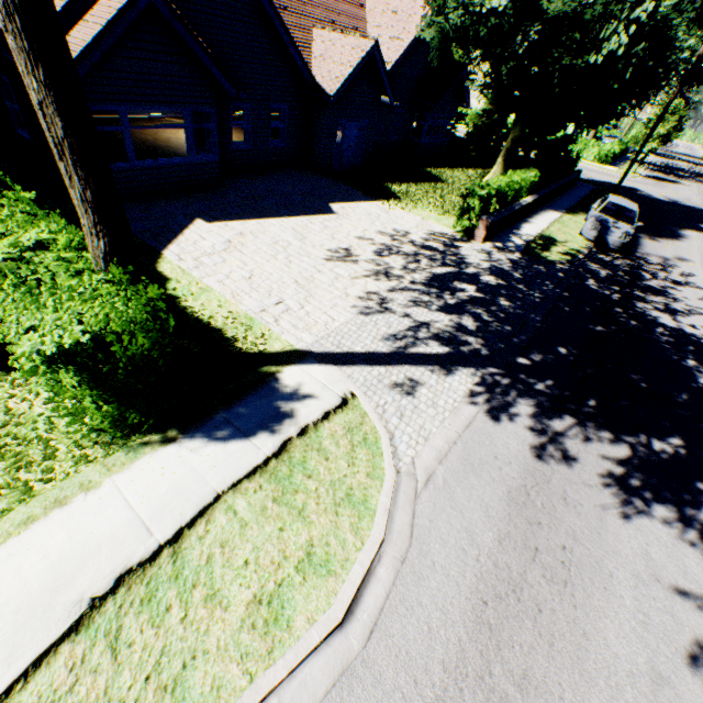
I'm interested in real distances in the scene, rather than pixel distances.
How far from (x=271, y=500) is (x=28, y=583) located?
2598 mm

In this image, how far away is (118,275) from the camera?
4695mm

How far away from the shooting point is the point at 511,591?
14.8ft

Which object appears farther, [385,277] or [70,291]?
[385,277]

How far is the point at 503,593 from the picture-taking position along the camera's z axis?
447 cm

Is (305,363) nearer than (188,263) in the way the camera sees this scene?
Yes

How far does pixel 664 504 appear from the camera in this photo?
5910 mm

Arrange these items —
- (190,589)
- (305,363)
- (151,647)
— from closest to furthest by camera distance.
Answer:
(151,647)
(190,589)
(305,363)

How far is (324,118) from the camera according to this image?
16.2 meters

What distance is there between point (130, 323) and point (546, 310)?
10550 mm

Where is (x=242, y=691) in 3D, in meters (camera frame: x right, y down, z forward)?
(-1.05, 3.25, 3.37)

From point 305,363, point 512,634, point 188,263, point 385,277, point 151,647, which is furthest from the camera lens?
point 385,277

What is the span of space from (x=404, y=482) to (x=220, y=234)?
905 cm

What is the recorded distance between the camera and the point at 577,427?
6.95 metres

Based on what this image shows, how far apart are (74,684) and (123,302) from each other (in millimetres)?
3837

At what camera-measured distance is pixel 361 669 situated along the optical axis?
371 centimetres

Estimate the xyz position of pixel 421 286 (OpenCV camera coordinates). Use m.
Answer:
(2.05, -1.92, 10.31)

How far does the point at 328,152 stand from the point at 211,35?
6.58m

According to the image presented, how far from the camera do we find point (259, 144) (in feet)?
50.6

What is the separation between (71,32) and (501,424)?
13850mm

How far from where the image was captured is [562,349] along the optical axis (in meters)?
9.00

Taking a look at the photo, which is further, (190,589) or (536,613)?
(536,613)

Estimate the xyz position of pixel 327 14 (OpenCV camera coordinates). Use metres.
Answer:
(-1.20, -17.12, 17.88)
